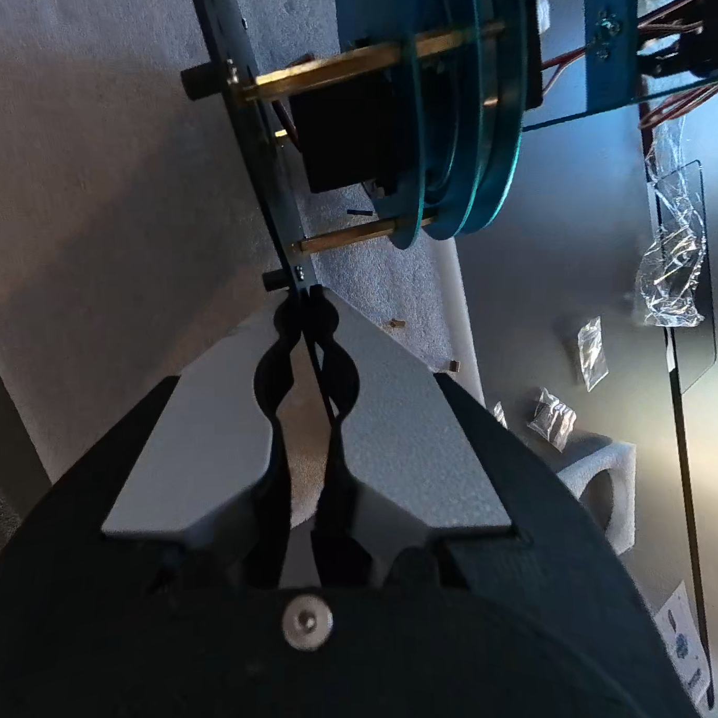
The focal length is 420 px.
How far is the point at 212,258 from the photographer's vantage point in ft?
0.71

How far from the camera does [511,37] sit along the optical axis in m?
0.10

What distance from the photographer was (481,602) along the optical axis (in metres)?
0.06

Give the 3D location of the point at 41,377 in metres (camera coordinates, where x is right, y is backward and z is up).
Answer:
(-0.148, -0.182, -0.008)

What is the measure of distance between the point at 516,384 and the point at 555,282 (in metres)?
0.10

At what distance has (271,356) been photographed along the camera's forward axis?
3.96 inches

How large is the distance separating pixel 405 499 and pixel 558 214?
1.239 feet

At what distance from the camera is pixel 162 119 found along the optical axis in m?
0.19

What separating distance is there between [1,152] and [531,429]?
1.360ft

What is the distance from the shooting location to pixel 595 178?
0.40 meters

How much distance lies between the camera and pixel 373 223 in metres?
0.15

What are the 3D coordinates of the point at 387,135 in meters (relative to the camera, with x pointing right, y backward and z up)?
(0.008, -0.124, 0.068)

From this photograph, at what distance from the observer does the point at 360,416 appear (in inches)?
3.37

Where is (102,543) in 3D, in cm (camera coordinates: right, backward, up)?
(-3.8, -6.1, -2.7)

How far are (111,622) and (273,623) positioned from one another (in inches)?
0.77

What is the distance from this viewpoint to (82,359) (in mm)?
190
